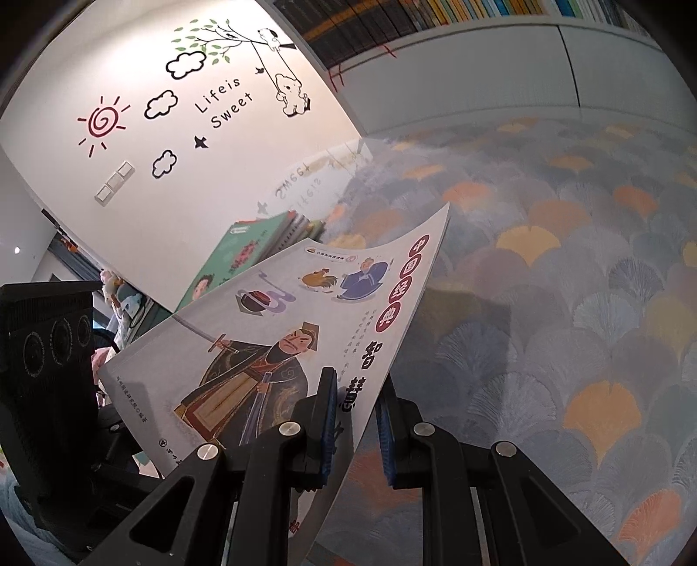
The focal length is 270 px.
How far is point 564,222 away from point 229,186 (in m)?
1.60

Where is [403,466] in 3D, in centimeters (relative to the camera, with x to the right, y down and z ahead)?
(1.5, 4.5, 6.5)

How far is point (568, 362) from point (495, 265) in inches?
3.71

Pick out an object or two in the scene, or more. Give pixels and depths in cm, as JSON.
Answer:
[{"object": "patterned fan-motif carpet", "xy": [566, 304], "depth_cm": 13.8}, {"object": "decorated wall", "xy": [174, 130], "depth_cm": 99.8}]

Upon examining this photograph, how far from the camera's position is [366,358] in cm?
12.1

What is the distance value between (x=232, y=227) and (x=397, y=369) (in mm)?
362

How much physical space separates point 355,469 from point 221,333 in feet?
0.41

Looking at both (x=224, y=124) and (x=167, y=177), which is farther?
(x=224, y=124)

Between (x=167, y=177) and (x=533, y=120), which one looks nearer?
(x=533, y=120)

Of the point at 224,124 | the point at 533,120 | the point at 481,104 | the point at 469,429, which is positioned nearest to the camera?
the point at 469,429

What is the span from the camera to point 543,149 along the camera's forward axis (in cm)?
22.3

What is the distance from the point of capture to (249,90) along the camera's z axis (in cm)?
129.2

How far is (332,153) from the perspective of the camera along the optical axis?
1.825 feet

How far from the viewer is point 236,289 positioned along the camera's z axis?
0.19 metres

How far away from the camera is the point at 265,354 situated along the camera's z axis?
15.1 cm

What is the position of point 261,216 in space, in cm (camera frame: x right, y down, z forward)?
(-19.1, -19.3, 53.7)

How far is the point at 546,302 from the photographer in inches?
5.79

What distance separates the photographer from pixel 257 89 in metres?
1.33
